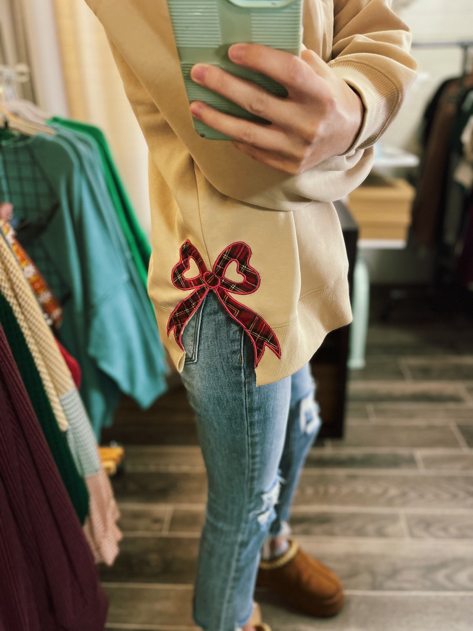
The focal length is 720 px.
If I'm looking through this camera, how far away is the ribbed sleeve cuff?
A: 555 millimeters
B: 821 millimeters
B
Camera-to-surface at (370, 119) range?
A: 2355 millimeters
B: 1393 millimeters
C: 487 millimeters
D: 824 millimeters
D
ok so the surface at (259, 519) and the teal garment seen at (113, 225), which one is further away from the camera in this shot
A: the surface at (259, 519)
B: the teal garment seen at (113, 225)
B
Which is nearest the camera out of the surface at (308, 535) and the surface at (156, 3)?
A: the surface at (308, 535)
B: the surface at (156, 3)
B
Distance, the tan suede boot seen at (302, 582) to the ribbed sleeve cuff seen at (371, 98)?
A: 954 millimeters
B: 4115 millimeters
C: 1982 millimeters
A
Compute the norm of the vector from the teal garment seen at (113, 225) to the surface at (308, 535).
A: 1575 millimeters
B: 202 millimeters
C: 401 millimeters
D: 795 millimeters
D
